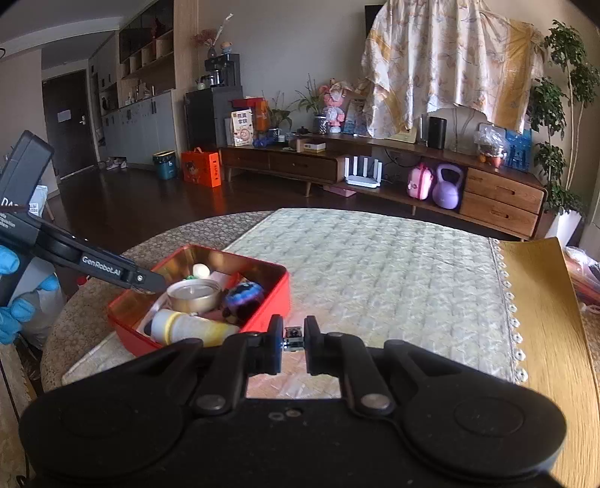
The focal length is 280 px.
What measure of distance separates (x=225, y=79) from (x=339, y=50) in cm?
113.1

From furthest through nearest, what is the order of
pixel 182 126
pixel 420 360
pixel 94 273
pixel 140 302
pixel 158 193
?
pixel 182 126 > pixel 158 193 > pixel 140 302 > pixel 94 273 > pixel 420 360

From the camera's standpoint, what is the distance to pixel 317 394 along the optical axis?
0.881ft

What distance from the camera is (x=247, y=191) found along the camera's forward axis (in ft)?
7.269

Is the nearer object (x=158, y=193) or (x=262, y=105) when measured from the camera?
(x=262, y=105)

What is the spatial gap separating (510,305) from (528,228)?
129.9cm

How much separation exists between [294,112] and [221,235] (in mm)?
1896

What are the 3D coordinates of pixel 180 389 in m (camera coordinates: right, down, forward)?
(-0.030, 0.035, 0.064)

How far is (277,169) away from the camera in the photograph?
2.058 m

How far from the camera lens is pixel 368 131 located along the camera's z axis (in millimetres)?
1708

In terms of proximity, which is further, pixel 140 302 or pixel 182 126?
pixel 182 126

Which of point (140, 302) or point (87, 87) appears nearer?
point (140, 302)

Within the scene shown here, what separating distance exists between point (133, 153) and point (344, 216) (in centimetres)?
383.6

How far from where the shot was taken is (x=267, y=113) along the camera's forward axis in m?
2.196

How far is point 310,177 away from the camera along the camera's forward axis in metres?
1.934

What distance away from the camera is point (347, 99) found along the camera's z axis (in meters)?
1.788

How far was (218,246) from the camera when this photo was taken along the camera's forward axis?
0.545 metres

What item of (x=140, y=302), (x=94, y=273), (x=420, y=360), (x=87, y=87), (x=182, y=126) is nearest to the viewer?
(x=420, y=360)

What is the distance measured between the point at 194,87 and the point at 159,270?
2.839 metres

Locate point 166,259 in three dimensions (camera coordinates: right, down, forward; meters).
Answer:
(-0.189, 0.004, 0.385)

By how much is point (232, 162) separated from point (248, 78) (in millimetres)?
833

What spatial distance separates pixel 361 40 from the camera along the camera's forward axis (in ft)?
4.854

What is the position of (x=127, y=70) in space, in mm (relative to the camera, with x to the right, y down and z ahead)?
(-2390, -2670, 2798)
